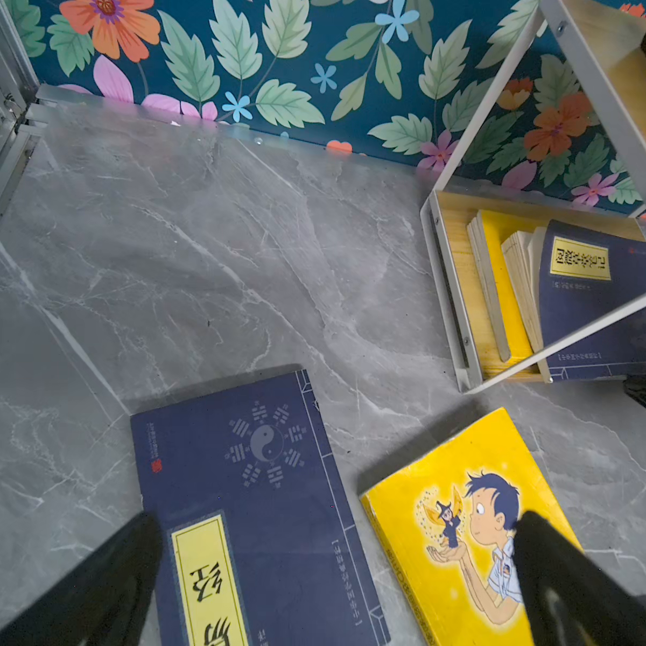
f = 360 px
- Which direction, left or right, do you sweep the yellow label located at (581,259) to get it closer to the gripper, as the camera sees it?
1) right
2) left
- 2
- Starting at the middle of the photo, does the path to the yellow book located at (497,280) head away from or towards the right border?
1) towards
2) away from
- 1
